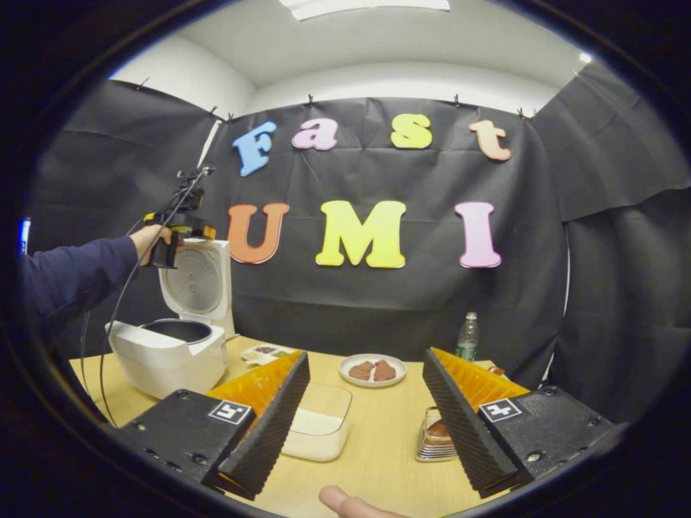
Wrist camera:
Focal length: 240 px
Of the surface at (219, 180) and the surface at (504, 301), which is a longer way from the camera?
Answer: surface at (219, 180)
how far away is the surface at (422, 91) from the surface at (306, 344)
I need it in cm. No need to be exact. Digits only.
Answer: 166
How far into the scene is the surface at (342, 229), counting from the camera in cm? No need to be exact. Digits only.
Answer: 93
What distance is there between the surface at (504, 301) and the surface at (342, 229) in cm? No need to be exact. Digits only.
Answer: 73
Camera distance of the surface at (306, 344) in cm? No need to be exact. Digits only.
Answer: 89
